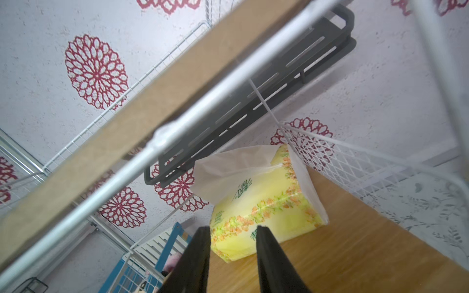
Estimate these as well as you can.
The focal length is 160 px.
fingertip plane to the pale yellow-orange tissue box @ (254, 181):
91 mm.
lateral correction for the pale yellow-orange tissue box @ (254, 181):
Right.
